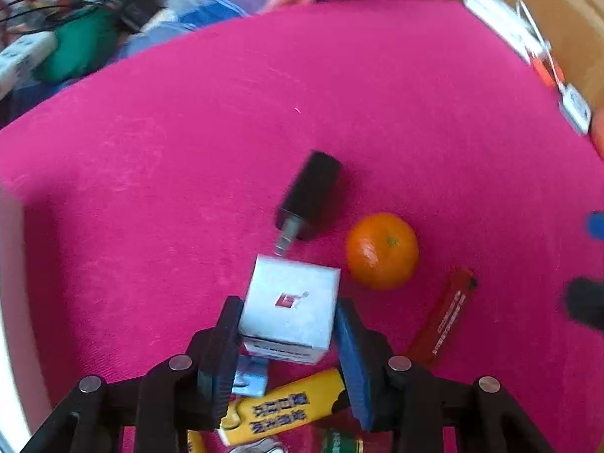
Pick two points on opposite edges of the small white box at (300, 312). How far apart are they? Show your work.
Real size: about 3.1 cm
Opposite edges: (244, 302), (334, 319)
Size in the image = sqrt((334 - 244)^2 + (319 - 302)^2) = 92 px
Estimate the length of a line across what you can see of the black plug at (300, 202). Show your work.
Real size: about 2.1 cm
Opposite edges: (285, 194), (322, 214)
Size in the image = sqrt((322 - 285)^2 + (214 - 194)^2) = 42 px
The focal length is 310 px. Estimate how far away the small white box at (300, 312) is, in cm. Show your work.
Depth = focal length * real size / size in the image = 310 * 3.1 / 92 = 10.4 cm
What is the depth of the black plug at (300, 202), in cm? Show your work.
Depth = focal length * real size / size in the image = 310 * 2.1 / 42 = 15.5 cm
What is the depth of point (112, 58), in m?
0.254
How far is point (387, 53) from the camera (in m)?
0.239
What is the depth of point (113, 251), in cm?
15.7
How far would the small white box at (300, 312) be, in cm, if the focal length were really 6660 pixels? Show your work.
Depth = focal length * real size / size in the image = 6660 * 3.1 / 92 = 224.4 cm
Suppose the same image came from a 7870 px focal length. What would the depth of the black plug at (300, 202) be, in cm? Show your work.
Depth = focal length * real size / size in the image = 7870 * 2.1 / 42 = 393.5 cm
